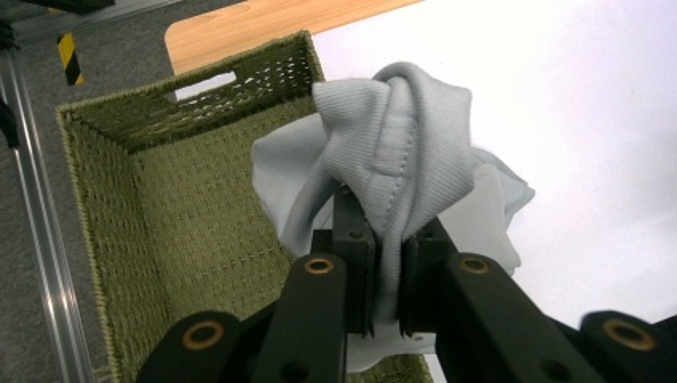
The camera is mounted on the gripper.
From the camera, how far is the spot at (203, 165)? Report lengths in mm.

~441 millimetres

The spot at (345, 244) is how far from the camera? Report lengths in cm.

~8.1 centimetres

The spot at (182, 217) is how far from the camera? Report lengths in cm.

~43.0 centimetres

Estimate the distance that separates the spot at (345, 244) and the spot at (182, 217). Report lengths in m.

~0.401 metres

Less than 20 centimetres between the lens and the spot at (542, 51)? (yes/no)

no

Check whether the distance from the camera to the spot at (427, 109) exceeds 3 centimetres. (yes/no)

yes

